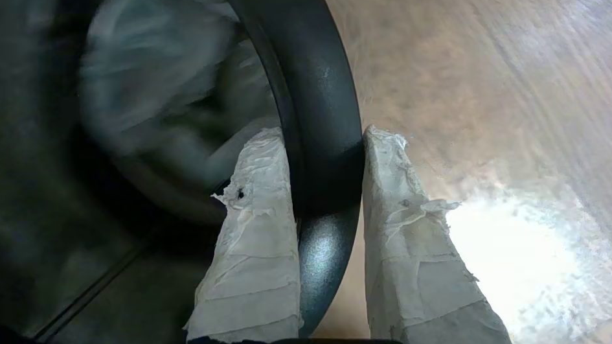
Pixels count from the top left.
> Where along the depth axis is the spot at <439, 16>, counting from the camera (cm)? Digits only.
56.2
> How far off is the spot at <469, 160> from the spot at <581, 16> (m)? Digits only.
0.232
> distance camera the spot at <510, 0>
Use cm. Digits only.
55.4
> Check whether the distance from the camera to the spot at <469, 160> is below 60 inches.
Yes.
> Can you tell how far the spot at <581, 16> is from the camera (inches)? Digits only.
21.9
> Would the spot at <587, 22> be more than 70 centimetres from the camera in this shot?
No.
